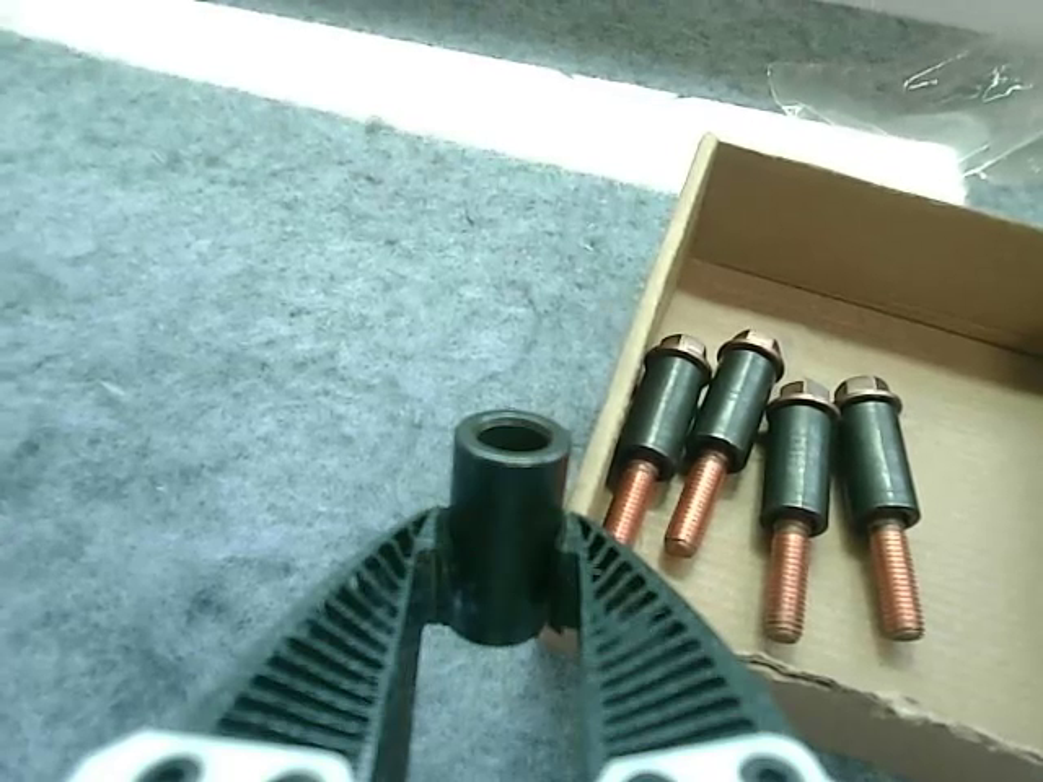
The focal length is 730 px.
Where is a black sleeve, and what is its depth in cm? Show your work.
Location: (510, 518)
Edges: (493, 644), (515, 410)
Size in pixels = √((515 − 493)² + (644 − 410)²) = 235 px
Physical size ≈ 3.9 cm
Depth = focal length × physical size ÷ size in pixels = 730 × 3.9 ÷ 235 = 12.1 cm
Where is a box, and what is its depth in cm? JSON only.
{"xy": [848, 246], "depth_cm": 24.3}
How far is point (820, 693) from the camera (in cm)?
14.1
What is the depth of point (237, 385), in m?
0.221
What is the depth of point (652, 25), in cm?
36.0
